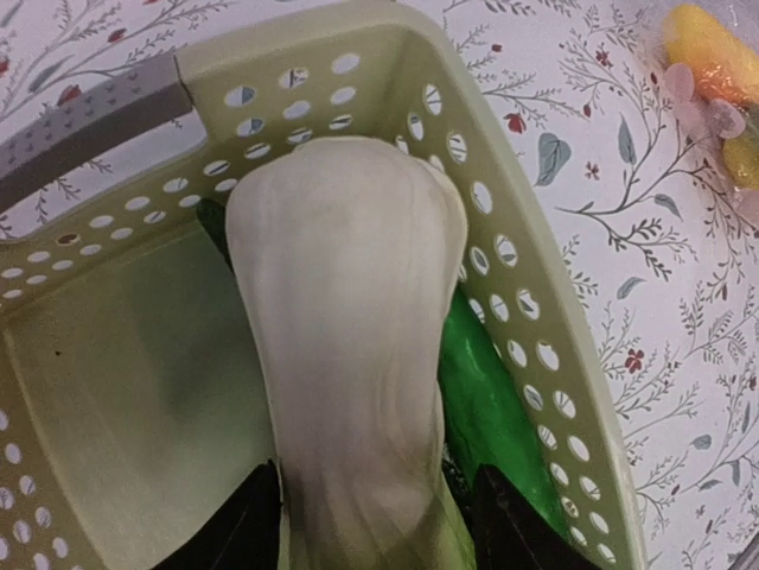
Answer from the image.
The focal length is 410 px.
left or right of the gripper, the basket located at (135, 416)? Use a full sentence.
Answer: Relative to the end effector, the basket falls on the left.
How far should I advance the hand so its fingertips are level with the basket? Use a full sentence.
Answer: Only counting the approach direction, the basket is forward of the fingertip plane by 40 millimeters.
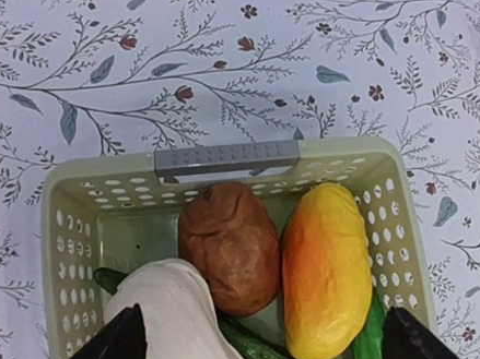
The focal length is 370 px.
left or right of the gripper, the orange-yellow fruit located at (326, 273)? Use a full sentence.
Answer: Relative to the end effector, the orange-yellow fruit located at (326, 273) falls on the right.
How far should I advance the hand so its fingertips are level with the orange-yellow fruit located at (326, 273)? Use a full sentence.
Answer: Only counting the approach direction, the orange-yellow fruit located at (326, 273) is forward of the fingertip plane by 90 millimeters.
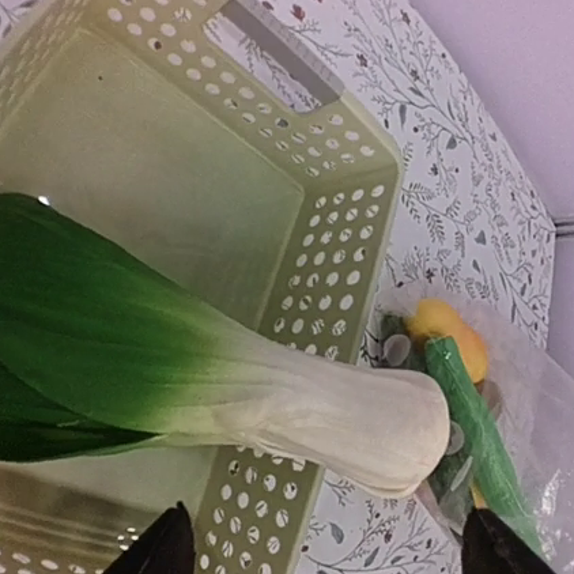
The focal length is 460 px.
left or right of the gripper, the pale green basket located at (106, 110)? Use a full sentence.
Answer: Relative to the end effector, the pale green basket falls on the left.
How far should I advance the hand so its fingertips are level with the pale green basket? Use a full sentence.
Answer: Only counting the approach direction, the pale green basket is forward of the fingertip plane by 180 millimeters.
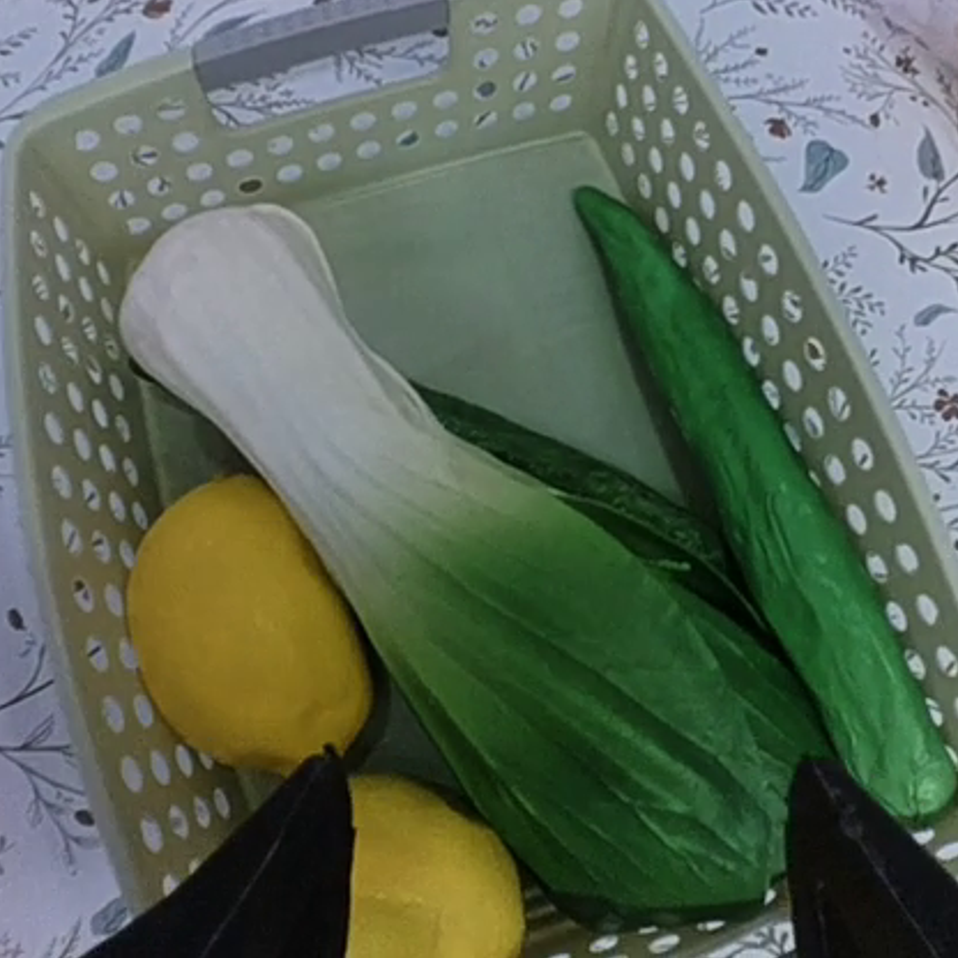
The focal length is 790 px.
left or right of the gripper, the yellow lemon-shaped toy fruit located at (245, 639)? Use a full sentence.
Answer: Relative to the end effector, the yellow lemon-shaped toy fruit located at (245, 639) falls on the left.
How far should I advance the hand so its fingertips are level with the long dark green toy cucumber located at (814, 592)? Use a full sentence.
Answer: Only counting the approach direction, the long dark green toy cucumber located at (814, 592) is forward of the fingertip plane by 94 millimeters.
